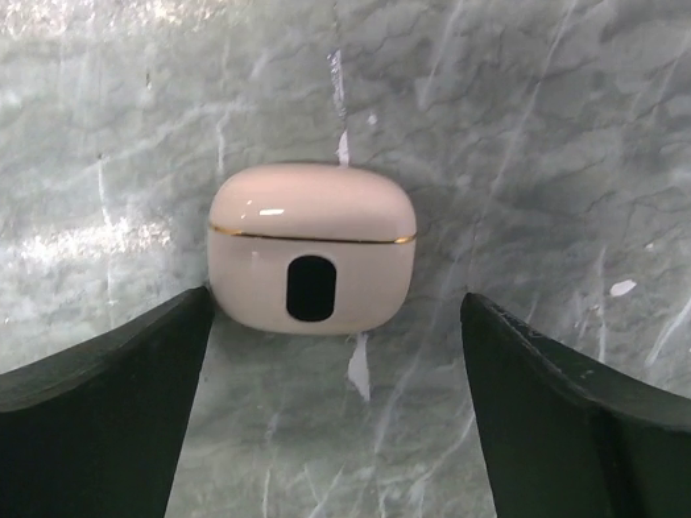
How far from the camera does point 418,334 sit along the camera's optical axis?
16.4cm

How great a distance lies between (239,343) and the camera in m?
0.160

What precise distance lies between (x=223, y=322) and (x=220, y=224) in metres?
0.042

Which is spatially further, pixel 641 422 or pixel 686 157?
pixel 686 157

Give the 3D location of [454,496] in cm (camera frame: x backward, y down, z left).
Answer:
(-18.9, 8.6, -4.0)

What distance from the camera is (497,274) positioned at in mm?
158

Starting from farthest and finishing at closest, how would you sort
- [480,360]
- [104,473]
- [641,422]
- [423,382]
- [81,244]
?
[423,382] → [81,244] → [480,360] → [104,473] → [641,422]

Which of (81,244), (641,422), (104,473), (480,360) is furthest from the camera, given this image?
(81,244)

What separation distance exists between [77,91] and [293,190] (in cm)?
6.3

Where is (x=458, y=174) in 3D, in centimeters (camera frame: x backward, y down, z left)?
(-14.5, -2.4, -3.2)

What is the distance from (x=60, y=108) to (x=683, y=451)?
0.146m

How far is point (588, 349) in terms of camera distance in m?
0.170

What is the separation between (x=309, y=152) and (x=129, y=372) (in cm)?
7.2

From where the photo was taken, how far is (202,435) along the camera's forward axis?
0.565ft

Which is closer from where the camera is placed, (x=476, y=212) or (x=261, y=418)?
(x=476, y=212)

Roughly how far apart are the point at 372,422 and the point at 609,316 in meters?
0.085

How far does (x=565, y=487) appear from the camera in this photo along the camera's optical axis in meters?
0.076

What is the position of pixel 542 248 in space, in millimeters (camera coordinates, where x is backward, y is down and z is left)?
(-156, -3, -60)

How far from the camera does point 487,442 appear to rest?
12.1 centimetres

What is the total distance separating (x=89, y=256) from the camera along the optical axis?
14.7 centimetres

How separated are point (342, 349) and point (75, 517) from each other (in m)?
0.092

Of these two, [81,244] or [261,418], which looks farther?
[261,418]

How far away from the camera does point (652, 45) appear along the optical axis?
5.35 inches
